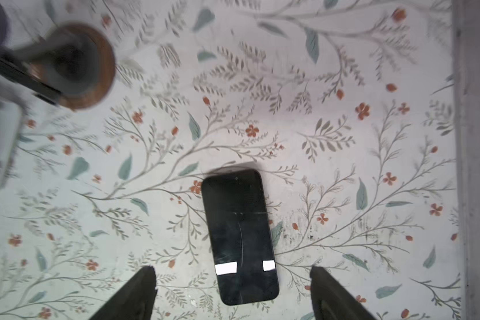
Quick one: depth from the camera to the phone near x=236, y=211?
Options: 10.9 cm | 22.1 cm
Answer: 22.1 cm
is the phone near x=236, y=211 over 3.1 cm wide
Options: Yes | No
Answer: Yes
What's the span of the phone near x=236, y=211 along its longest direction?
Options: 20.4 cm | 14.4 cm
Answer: 14.4 cm
